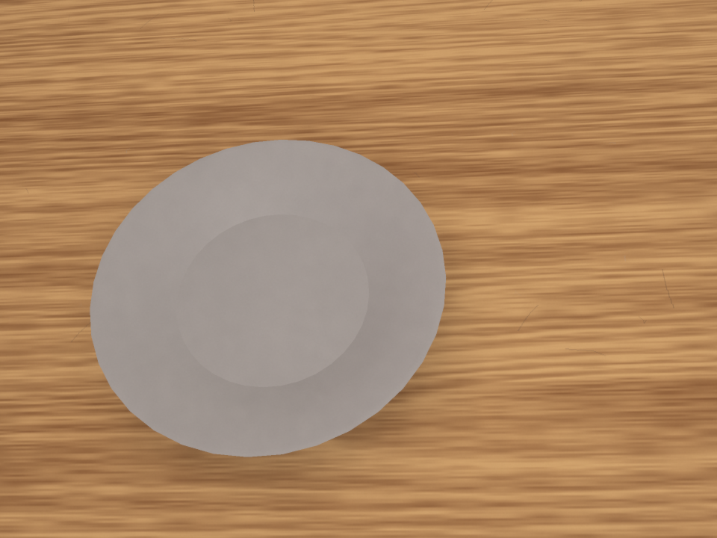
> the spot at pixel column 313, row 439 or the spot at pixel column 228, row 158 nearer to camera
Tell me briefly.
the spot at pixel column 313, row 439
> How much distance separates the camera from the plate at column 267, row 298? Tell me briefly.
The plate at column 267, row 298 sits about 37 centimeters away.
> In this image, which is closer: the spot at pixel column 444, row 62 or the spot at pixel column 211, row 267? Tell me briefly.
The spot at pixel column 211, row 267 is nearer.
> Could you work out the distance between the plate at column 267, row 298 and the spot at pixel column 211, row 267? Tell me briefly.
I get 4 centimeters.
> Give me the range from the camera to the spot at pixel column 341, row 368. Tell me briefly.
34 centimeters from the camera.
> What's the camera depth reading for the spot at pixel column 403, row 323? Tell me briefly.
Depth: 34 centimeters.
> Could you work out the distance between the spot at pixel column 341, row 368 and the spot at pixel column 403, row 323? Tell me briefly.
roughly 4 centimeters
